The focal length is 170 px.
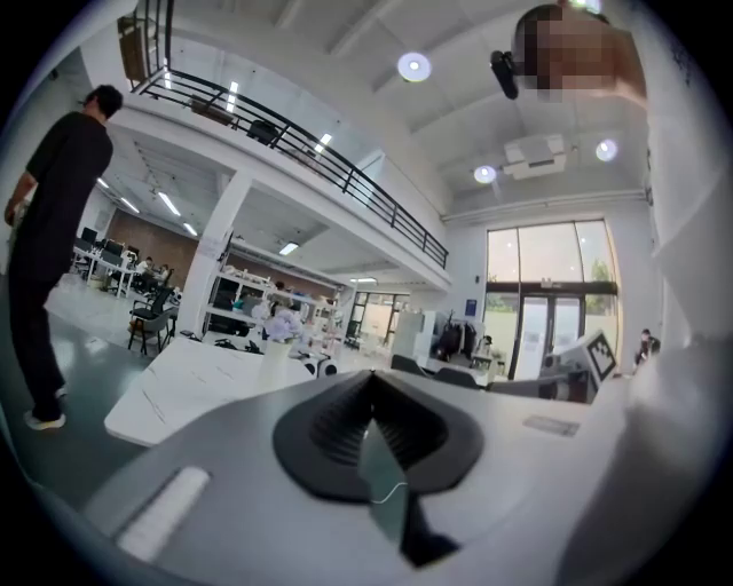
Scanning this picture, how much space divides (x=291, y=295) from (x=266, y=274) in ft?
16.502

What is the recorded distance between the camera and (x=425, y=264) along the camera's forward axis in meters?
4.149

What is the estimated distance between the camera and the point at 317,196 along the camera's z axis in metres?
2.320

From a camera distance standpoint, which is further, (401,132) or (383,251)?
(401,132)

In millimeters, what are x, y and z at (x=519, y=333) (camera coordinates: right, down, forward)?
(4044, 1272, 3688)

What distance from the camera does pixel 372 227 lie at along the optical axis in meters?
2.994

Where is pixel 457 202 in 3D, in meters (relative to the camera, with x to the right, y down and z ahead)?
(3.240, -3.087, 5.537)

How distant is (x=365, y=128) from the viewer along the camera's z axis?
10.602ft

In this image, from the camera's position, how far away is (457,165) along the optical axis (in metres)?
4.412

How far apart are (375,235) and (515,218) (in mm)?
4634

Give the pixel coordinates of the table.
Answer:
(196,383)

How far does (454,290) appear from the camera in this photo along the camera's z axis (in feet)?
16.413

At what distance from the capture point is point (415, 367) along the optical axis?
1.484 metres

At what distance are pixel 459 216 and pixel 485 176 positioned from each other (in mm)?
1609

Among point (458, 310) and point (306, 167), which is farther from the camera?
point (458, 310)

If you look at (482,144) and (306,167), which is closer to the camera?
(306,167)

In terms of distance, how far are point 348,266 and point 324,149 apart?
363.2 cm

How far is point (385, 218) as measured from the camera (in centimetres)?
364.7
